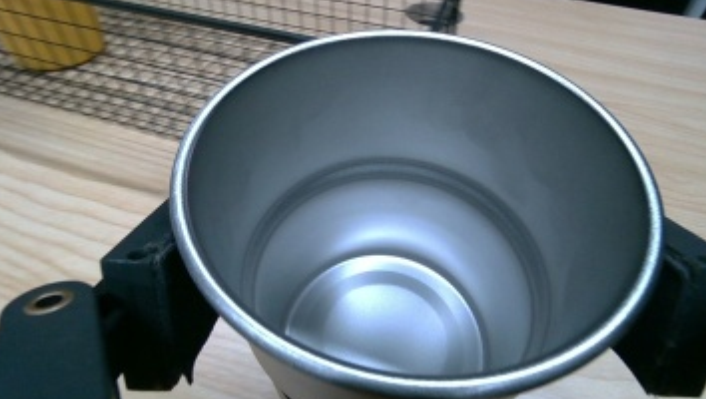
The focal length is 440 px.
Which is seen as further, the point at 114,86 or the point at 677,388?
the point at 114,86

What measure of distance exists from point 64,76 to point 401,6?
0.870ft

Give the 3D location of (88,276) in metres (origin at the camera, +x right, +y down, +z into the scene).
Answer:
(-0.111, 0.032, 0.184)

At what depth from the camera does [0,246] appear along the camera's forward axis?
0.636 feet

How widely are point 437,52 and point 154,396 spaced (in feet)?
0.477

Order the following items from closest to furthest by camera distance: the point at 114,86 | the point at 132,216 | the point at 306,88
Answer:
the point at 306,88
the point at 132,216
the point at 114,86

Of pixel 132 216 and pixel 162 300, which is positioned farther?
pixel 132 216

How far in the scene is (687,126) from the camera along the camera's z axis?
0.861 ft

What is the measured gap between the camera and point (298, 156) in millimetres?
99

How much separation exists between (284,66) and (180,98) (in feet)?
0.692

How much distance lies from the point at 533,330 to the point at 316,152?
0.061 meters

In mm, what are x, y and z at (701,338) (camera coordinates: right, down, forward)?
(54, 21, 66)

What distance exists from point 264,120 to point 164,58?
0.256 m

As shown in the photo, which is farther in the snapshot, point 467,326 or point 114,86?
point 114,86

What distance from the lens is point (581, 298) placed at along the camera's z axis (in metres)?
0.076

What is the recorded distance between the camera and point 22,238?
0.197 m

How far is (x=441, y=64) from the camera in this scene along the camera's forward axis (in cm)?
9.3

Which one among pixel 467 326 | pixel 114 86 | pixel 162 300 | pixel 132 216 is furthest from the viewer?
pixel 114 86

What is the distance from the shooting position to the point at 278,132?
0.092 m

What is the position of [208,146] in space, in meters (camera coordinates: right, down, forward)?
(-0.025, -0.009, 0.076)

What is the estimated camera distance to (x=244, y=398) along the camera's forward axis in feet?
0.499

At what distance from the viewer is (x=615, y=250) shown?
71mm

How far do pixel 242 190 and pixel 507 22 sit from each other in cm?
34.0
